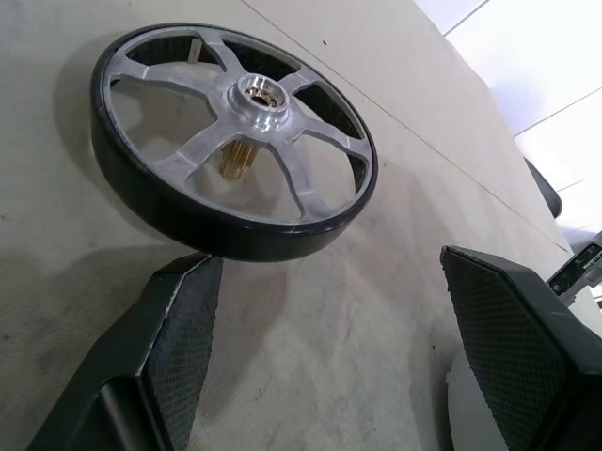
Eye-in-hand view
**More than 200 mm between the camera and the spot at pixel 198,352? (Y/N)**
N.

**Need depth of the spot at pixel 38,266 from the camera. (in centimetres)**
8.2 cm.

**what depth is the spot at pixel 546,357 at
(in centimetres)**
6.1 cm.

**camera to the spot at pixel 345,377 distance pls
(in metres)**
0.130 m.

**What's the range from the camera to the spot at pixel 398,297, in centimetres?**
17.6 cm.

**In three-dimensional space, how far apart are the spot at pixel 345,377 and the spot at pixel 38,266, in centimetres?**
10.0 cm.

